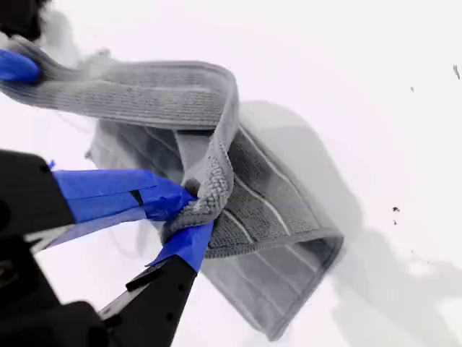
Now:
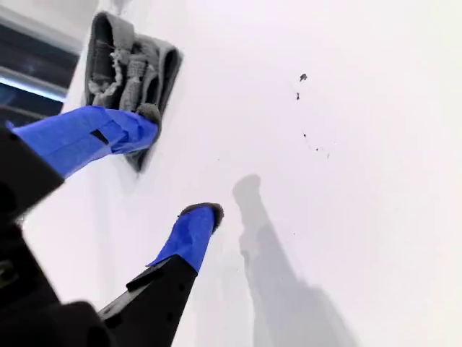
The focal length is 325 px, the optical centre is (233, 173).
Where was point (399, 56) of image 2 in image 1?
out of view
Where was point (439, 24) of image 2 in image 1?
out of view
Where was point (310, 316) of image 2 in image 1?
out of view
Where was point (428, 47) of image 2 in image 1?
out of view
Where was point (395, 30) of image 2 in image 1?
out of view
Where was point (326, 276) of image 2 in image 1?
out of view
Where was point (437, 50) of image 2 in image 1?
out of view
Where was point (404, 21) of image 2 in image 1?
out of view
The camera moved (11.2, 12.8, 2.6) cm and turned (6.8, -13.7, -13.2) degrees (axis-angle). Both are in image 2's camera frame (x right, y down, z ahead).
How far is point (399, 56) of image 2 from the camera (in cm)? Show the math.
Match in image 1: out of view, so can't triangulate
Depth by eye ≈ 11.5 cm
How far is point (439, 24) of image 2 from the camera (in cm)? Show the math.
Match in image 1: out of view, so can't triangulate
Depth by eye ≈ 10.7 cm
